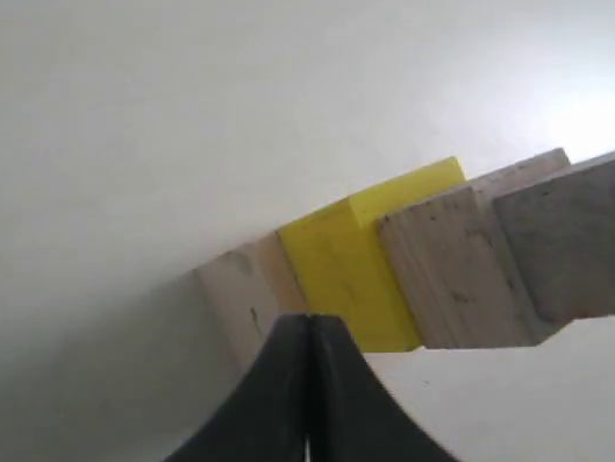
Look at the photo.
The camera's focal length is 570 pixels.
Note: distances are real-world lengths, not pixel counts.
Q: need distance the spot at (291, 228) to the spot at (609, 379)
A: Around 13.6 inches.
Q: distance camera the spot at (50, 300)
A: Around 11.1 inches.
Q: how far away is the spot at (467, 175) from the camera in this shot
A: Around 17.2 inches.
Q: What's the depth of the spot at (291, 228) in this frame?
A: Around 9.8 inches.
